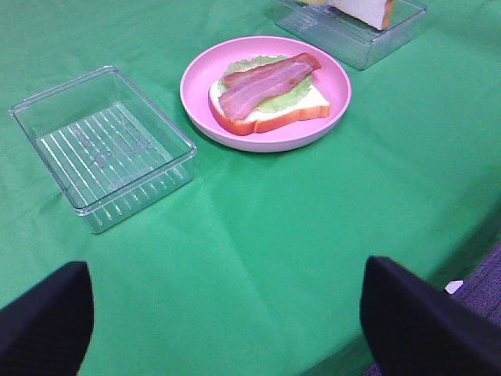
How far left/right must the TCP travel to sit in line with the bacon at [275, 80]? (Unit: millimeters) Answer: 69 millimeters to the right
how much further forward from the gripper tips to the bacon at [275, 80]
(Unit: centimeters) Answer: 43.7 centimeters
